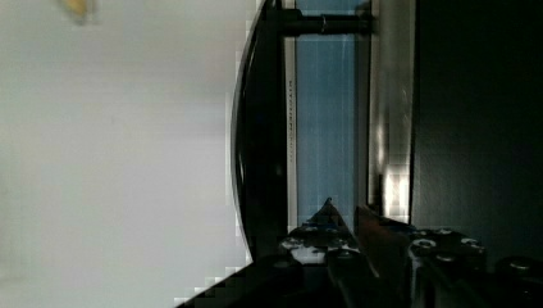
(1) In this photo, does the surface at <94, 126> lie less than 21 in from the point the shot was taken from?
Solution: yes
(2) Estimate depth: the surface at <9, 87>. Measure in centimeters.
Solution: I'd say 39.9 cm.
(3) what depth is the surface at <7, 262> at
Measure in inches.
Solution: Looks like 15.3 in.
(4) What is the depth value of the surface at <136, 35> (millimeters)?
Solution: The surface at <136, 35> sits about 393 mm away.
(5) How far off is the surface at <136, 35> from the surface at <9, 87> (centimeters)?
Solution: Roughly 14.0 cm in a straight line.
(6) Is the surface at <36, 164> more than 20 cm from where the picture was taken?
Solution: yes
